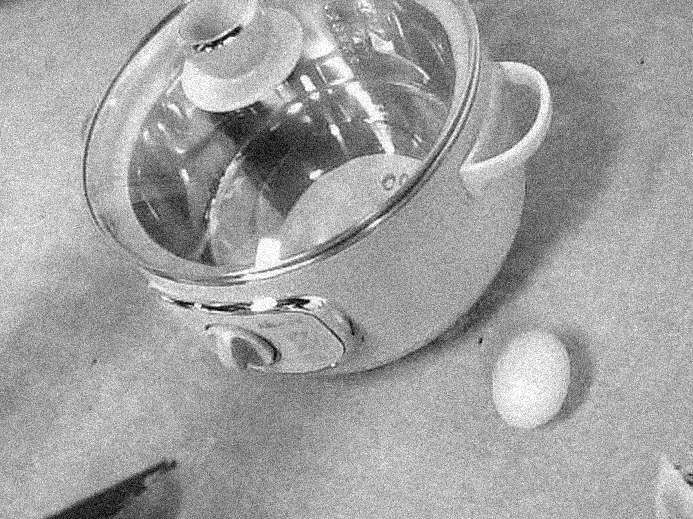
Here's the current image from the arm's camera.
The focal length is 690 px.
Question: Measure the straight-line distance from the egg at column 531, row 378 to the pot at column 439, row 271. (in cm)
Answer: 7.6

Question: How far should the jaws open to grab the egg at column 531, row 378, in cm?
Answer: 4.3

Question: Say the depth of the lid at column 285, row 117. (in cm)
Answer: 47.0

